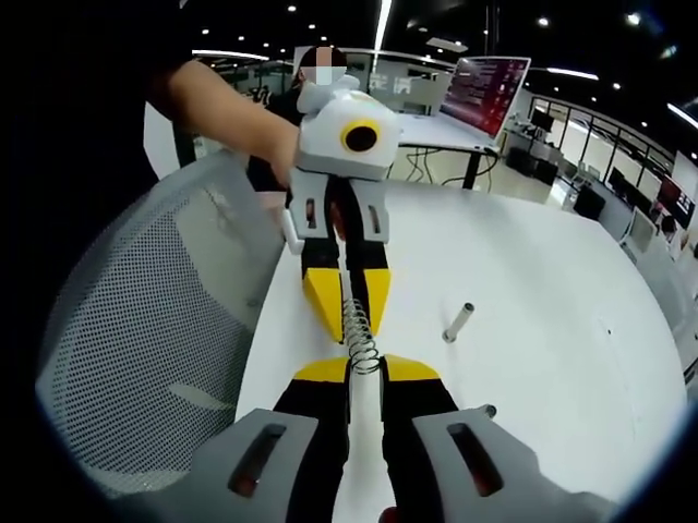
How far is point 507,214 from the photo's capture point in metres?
0.50

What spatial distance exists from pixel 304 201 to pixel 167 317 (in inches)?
6.59

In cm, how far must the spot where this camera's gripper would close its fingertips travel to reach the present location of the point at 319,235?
8.7

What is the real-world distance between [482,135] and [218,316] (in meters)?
0.59

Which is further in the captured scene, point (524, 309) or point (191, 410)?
point (524, 309)

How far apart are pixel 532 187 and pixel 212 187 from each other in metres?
4.50

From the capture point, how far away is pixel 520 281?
31.8cm

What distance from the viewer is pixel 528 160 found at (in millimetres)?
3379

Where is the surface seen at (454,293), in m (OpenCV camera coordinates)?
(0.132, 0.049, 0.294)

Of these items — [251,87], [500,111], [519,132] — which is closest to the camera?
[500,111]

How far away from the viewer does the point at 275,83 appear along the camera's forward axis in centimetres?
392.9

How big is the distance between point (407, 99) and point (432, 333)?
5.90 meters

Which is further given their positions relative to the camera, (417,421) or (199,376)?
(199,376)

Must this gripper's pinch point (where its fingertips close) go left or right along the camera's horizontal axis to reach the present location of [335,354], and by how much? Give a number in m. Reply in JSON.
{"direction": "left", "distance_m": 0.027}

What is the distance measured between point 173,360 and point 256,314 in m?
0.13

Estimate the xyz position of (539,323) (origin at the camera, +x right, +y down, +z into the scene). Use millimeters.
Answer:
(267, 96, 254)

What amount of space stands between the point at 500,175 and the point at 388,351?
160.79 inches

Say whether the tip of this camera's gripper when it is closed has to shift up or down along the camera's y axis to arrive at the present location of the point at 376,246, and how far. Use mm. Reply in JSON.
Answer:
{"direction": "up", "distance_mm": 70}

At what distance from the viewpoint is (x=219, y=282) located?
0.742 feet

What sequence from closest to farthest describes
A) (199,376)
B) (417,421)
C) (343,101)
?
(417,421)
(343,101)
(199,376)

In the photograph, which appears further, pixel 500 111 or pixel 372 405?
pixel 500 111

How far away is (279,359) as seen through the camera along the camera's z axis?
0.698 feet

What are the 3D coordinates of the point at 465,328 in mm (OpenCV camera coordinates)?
(131, 87, 253)

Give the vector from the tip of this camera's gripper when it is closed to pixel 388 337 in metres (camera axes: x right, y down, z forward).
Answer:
(0.030, 0.026, 0.118)

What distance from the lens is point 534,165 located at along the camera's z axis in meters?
3.34

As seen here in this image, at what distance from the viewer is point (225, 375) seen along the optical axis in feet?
0.64

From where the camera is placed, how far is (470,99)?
453 mm
